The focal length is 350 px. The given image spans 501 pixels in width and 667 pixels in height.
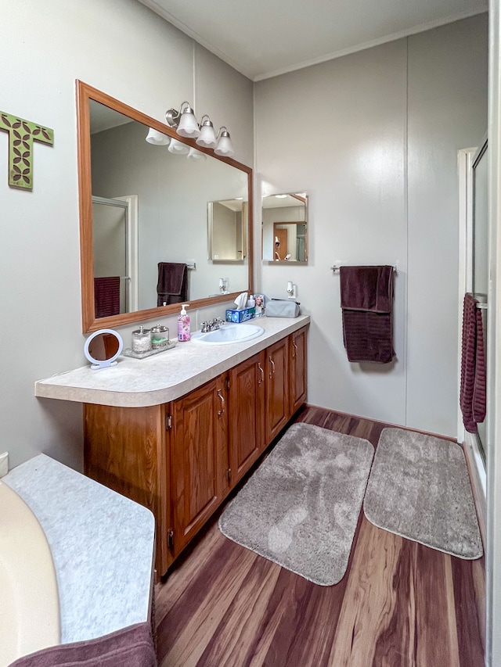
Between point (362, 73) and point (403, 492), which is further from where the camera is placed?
point (362, 73)

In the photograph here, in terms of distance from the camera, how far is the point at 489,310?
109 centimetres

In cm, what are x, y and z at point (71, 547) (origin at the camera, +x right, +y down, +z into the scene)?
(-47, 57, 93)

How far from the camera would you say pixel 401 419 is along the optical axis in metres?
2.67

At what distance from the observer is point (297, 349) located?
2.73 m

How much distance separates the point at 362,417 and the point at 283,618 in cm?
176

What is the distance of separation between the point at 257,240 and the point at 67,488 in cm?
236

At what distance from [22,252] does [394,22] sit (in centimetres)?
257

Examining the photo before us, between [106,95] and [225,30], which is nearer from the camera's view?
[106,95]

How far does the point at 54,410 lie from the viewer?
1.50 metres

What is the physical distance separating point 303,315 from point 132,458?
6.14ft

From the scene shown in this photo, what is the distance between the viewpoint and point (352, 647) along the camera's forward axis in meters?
1.18

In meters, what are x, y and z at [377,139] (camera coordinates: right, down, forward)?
(0.91, -1.38, 2.50)

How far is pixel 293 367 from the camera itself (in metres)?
2.64

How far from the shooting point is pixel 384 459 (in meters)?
2.26

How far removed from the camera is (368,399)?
109 inches

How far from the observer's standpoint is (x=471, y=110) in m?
2.20

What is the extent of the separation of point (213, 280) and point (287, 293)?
28.5 inches

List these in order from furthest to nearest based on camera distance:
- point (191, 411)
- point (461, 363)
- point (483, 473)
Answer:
point (461, 363) → point (483, 473) → point (191, 411)

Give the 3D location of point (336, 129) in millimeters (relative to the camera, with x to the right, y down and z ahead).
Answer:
(643, -1532, 2631)

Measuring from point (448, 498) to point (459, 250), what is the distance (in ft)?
5.01

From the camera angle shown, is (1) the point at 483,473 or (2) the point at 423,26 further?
(2) the point at 423,26

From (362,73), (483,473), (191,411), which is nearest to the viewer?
(191,411)
